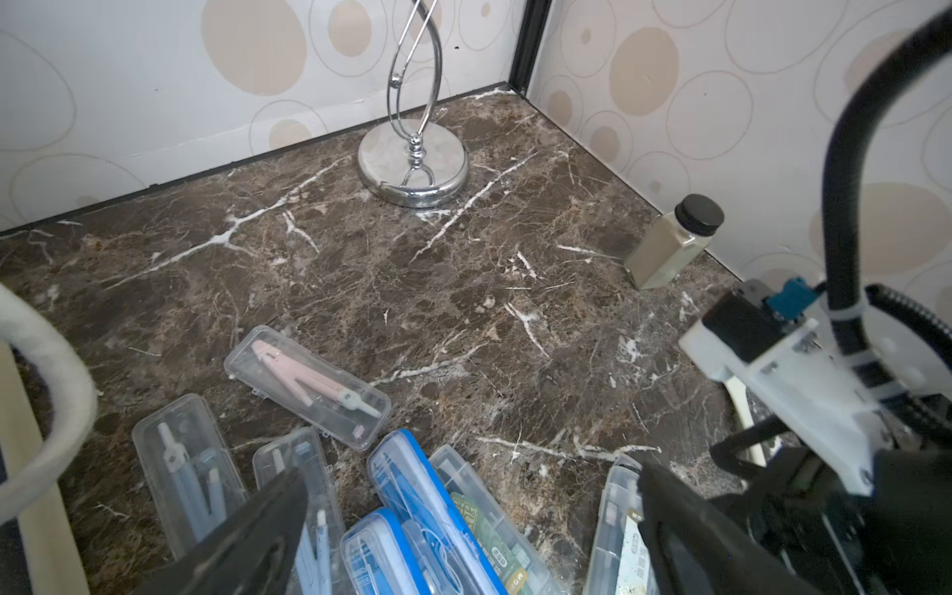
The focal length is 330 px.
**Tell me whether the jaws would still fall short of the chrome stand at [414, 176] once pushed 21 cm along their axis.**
Yes.

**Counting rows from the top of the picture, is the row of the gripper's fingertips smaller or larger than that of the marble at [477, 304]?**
Larger.

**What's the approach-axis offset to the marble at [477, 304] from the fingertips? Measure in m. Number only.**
0.253

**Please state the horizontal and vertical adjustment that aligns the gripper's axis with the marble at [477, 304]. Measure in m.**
right: 0.006, down: 0.080

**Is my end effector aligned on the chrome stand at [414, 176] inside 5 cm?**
No.

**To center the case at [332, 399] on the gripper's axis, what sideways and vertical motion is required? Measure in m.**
left: 0.116, down: 0.108

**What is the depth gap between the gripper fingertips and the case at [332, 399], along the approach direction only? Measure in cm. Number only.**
14.8

